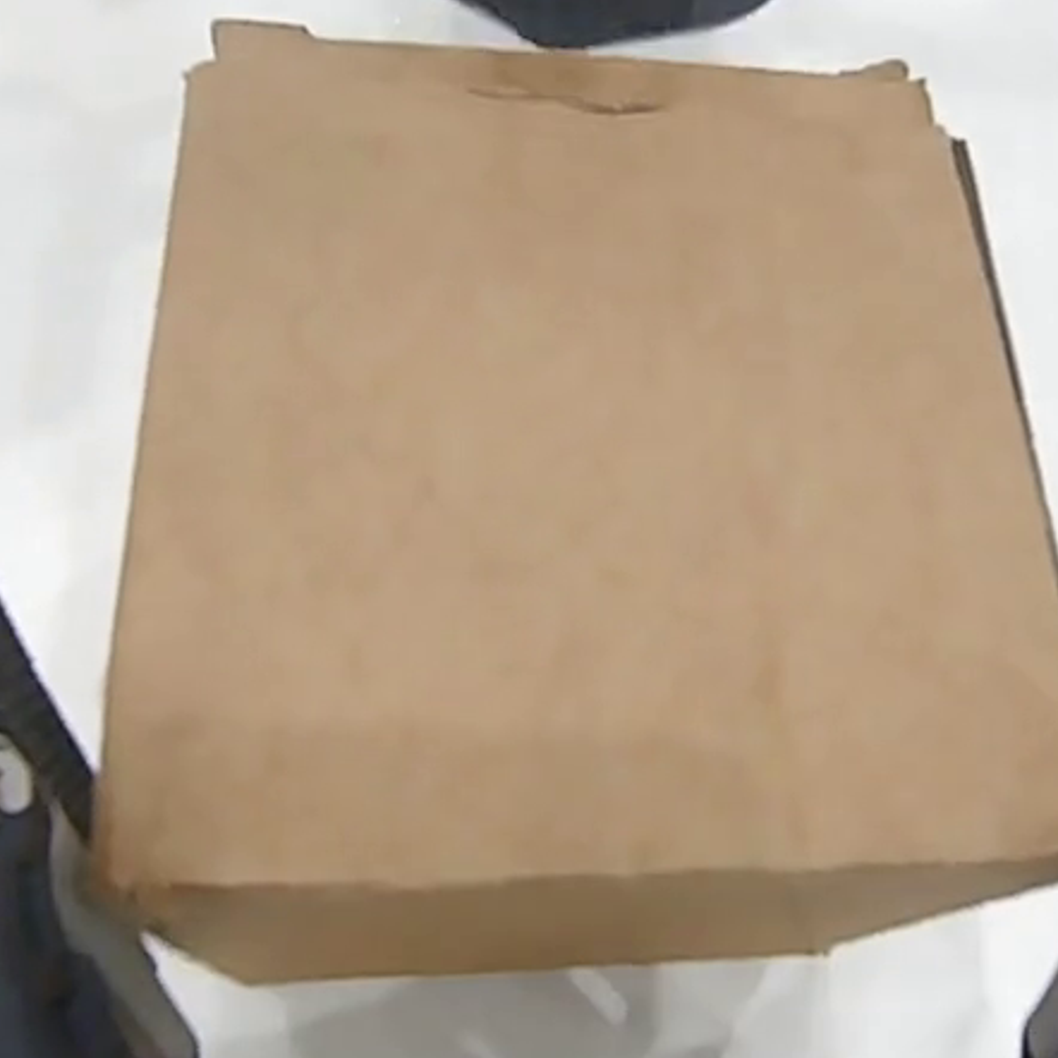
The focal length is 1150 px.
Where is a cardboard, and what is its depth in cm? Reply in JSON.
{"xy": [590, 578], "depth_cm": 9.2}
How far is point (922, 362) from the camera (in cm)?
10.9
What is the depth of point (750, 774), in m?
0.09
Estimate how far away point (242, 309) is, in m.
0.10
